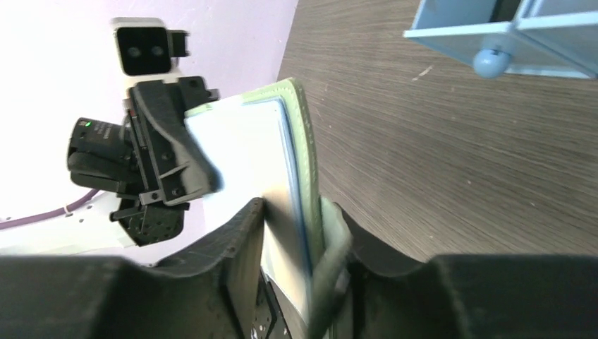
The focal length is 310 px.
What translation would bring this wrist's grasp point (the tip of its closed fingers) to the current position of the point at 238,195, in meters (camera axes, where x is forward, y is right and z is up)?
(0.020, -0.031, 0.003)

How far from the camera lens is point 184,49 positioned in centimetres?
27.3

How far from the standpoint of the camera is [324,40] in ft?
1.559

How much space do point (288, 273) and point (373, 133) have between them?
228mm

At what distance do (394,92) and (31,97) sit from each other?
0.682m

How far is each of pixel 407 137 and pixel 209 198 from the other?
0.611 feet

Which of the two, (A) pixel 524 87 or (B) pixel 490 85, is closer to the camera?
(A) pixel 524 87

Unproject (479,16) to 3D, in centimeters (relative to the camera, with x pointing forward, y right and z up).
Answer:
(20.6, 12.2, 10.5)

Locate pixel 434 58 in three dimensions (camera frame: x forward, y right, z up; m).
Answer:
(0.271, 0.119, 0.100)

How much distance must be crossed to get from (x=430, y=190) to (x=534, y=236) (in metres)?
0.083

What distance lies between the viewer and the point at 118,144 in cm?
29.6

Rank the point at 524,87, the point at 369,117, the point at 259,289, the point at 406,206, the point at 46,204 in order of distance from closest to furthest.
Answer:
the point at 524,87
the point at 406,206
the point at 369,117
the point at 259,289
the point at 46,204

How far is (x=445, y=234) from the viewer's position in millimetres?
233

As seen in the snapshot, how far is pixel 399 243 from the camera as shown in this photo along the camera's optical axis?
27.4 cm

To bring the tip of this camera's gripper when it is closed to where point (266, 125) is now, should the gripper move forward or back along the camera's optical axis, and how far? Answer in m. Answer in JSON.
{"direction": "back", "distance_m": 0.021}

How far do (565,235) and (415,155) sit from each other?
0.413 feet

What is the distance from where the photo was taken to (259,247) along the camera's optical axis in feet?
0.404

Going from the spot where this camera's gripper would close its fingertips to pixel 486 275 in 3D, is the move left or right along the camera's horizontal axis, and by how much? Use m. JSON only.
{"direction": "right", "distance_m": 0.023}

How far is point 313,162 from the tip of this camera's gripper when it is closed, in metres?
0.039

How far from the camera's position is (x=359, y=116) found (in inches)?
14.18

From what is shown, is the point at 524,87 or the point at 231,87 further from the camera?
the point at 231,87

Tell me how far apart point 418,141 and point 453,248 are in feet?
0.316

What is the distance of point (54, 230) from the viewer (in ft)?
1.121

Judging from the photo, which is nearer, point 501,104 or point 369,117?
point 501,104

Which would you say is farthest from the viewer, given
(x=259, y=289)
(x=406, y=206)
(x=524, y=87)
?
(x=259, y=289)

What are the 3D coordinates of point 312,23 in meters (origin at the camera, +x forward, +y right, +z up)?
(0.533, 0.020, 0.257)

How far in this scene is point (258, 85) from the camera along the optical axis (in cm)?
72.4
